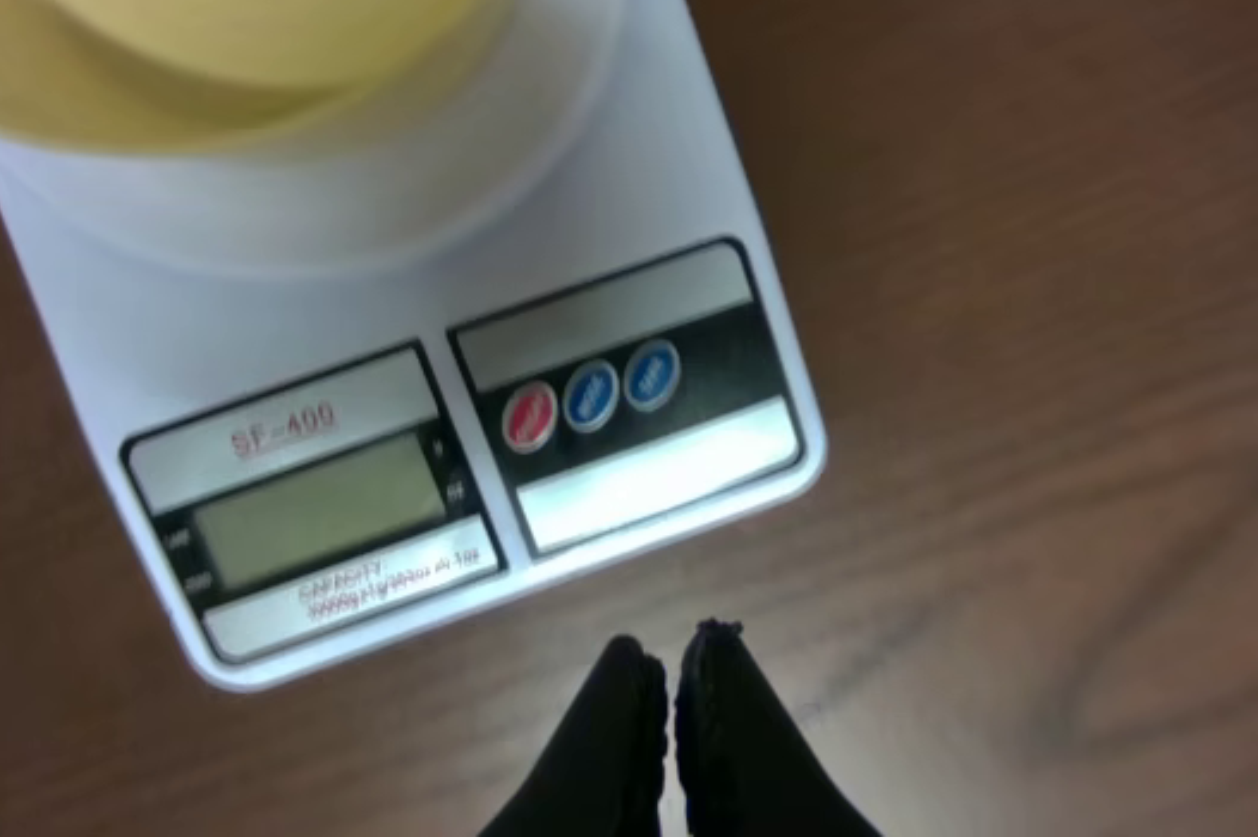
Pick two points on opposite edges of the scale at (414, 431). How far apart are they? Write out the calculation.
Physical span ≈ 14.9 cm
Opposite edges: (83, 425), (749, 194)
Span in pixels = √((749 − 83)² + (425 − 194)²) = 705 px
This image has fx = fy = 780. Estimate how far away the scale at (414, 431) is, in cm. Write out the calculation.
Distance = focal length × physical span / span in pixels = 780 × 14.9 / 705 = 16.5 cm
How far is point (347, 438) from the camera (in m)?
0.166
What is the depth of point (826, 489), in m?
0.196
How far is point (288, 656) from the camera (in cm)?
17.1
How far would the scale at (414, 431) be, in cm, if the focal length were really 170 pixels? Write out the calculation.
Distance = focal length × physical span / span in pixels = 170 × 14.9 / 705 = 3.6 cm
